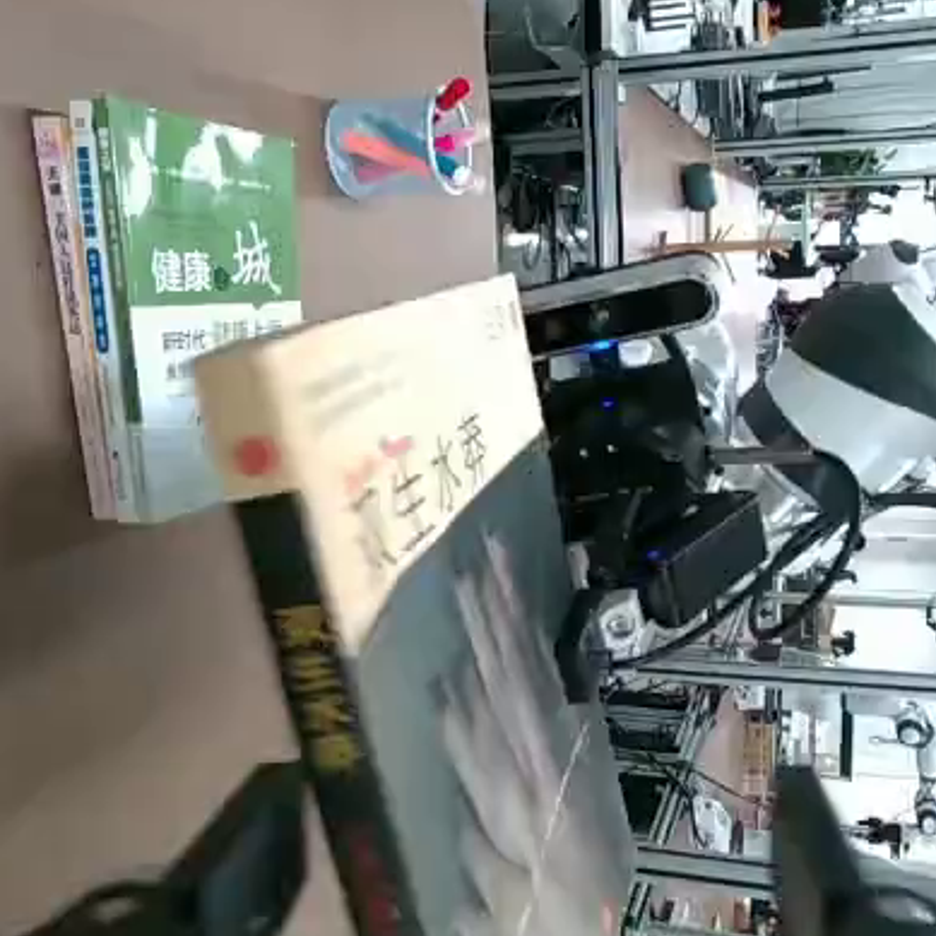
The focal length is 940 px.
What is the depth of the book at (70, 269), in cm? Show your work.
True size ≈ 22.7 cm
Endpoints: (49, 117), (106, 519)
Apparent size = √((106 − 49)² + (519 − 117)²) = 406 px
Depth = focal length × true size ÷ apparent size = 940 × 22.7 ÷ 406 = 52.6 cm
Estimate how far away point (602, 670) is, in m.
0.310
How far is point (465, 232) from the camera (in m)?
1.065
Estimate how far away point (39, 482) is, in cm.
51.7
